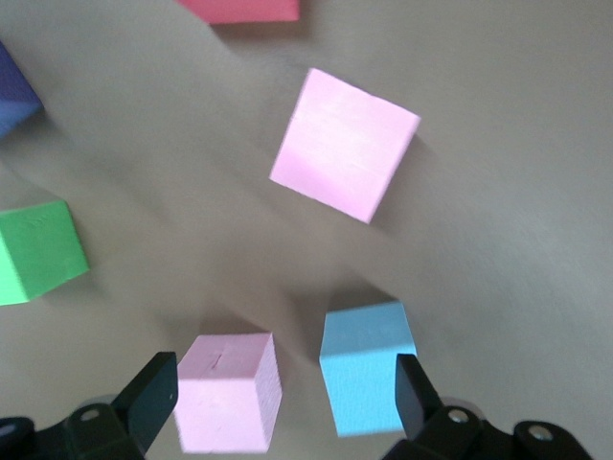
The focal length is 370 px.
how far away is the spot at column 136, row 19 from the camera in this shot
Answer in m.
0.248

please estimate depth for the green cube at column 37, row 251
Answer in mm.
260

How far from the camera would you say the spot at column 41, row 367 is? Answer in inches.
13.3

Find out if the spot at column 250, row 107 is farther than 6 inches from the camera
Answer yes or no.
Yes

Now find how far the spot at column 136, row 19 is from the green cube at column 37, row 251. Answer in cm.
17.4

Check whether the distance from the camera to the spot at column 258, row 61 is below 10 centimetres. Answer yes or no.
No

